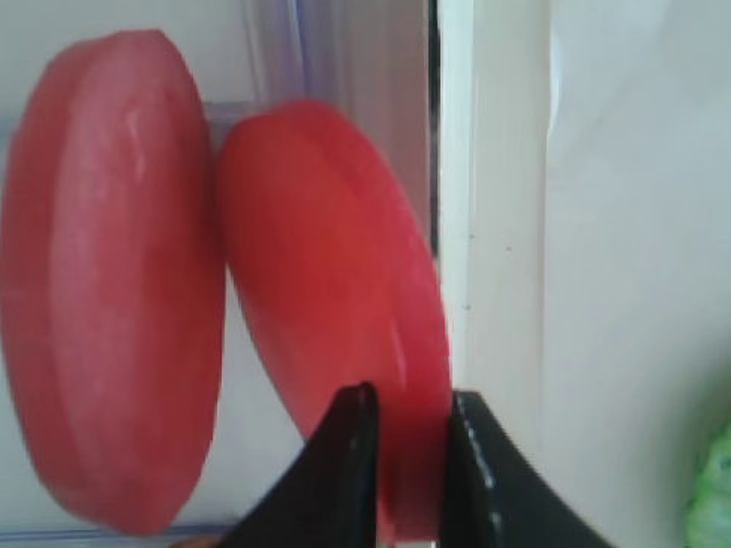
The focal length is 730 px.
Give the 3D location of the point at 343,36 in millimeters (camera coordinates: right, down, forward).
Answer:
(-4, -48, 149)

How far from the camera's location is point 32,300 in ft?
0.281

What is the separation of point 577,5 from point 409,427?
93mm

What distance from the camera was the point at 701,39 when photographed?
147mm

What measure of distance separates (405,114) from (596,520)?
14.1 cm

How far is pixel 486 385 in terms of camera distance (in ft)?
0.642

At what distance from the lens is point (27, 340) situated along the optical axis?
8.6 cm

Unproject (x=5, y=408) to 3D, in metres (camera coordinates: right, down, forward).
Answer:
(-0.095, 0.035, 0.203)

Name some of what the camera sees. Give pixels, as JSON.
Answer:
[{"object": "inner slice", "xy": [331, 301]}]

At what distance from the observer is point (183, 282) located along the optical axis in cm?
13.0

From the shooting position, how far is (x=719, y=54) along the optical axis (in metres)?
0.148

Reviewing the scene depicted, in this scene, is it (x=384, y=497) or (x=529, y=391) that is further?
(x=529, y=391)

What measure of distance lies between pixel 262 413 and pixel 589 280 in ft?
0.309

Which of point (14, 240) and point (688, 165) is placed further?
point (688, 165)

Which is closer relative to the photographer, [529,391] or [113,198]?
[113,198]

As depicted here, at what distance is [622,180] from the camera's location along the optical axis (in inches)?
6.44

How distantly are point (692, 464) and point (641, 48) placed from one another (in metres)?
0.123

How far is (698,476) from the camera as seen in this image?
18.8cm
